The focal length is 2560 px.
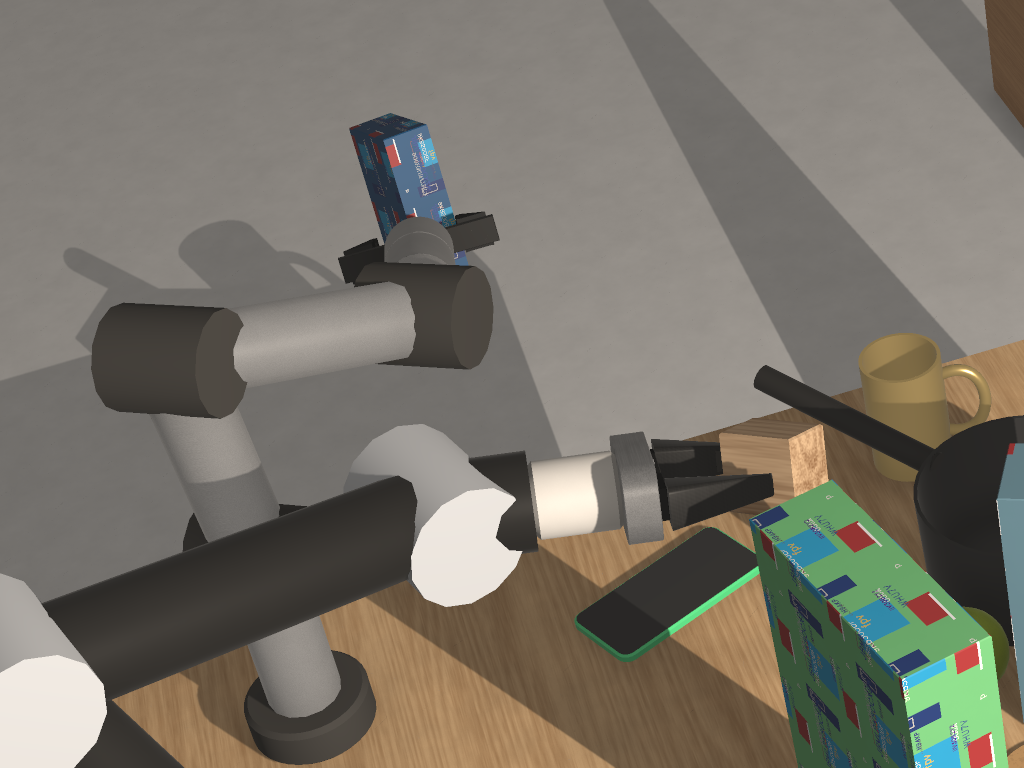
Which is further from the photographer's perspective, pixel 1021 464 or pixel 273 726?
pixel 273 726

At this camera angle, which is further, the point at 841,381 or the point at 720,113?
the point at 720,113

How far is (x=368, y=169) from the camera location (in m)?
2.21

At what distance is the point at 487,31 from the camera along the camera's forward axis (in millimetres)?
4430

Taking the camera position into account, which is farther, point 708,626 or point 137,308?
point 708,626

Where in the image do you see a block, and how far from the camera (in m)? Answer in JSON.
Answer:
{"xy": [776, 456], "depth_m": 1.787}

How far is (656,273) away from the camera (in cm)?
373.9

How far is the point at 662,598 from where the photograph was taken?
2086 mm

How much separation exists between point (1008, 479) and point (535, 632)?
1.548 feet

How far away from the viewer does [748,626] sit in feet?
6.73

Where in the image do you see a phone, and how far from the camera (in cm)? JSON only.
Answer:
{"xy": [668, 594], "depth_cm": 208.8}

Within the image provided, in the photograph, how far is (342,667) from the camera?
2.06 meters

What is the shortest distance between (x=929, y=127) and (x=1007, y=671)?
2057mm

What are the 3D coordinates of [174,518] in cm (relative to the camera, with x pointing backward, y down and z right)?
(-351.0, 18.5, -46.4)

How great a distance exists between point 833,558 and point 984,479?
0.46 m

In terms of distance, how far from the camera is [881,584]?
1.62 metres

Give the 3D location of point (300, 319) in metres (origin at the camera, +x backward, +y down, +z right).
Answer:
(-1.861, -0.047, -0.154)

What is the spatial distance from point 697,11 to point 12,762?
3.00 m

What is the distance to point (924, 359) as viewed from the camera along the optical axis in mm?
2143
